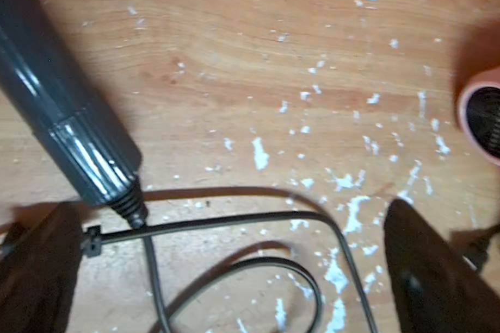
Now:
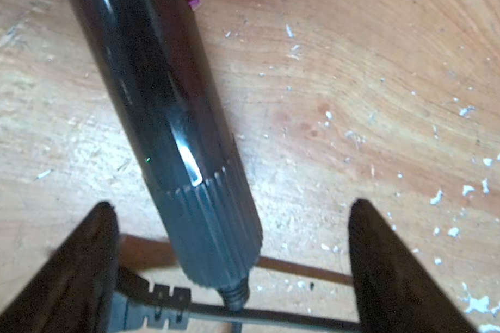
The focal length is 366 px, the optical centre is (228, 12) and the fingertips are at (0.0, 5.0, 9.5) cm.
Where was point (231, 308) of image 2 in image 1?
[136, 226]
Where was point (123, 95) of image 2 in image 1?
[1, 79]
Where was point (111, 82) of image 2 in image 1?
out of view
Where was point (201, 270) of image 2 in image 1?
[93, 190]
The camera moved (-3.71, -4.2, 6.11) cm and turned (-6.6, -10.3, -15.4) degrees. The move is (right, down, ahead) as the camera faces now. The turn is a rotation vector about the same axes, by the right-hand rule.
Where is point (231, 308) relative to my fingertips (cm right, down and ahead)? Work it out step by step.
Same point in image 1: (136, 226)
Lens distortion: small
With the camera's turn undone = (136, 226) rotated by (6.6, 10.3, 15.4) degrees = (163, 146)
Shift in y = 146 - 308 = -162 px
Pixels from centre = 146 - 12 = 134 px
Depth = (focal length · move down - pixels from centre · move ahead) / shift = (366 · (-4.2) - 134 · 6.11) / (-162) = (-1537.2 - 818.74) / (-162) = -2355.94 / (-162) = 14.5 cm
Right of the camera ≈ 0.1 cm
Down from the camera ≈ 11.0 cm
Offset = (right, down, depth) - fingertips = (0.1, 11.0, 14.5) - (0.0, 5.0, 9.5) = (0.1, 6.0, 5.0) cm
Between the fingers? no
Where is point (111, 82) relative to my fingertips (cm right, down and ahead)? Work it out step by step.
Same point in image 1: out of view, so can't triangulate
Depth ≈ 10.3 cm
Right of the camera ≈ -3.3 cm
Down from the camera ≈ 1.8 cm
Offset = (right, down, depth) - fingertips = (-3.3, 1.8, 10.3) - (0.0, 5.0, 9.5) = (-3.3, -3.2, 0.8) cm
Between the fingers? no
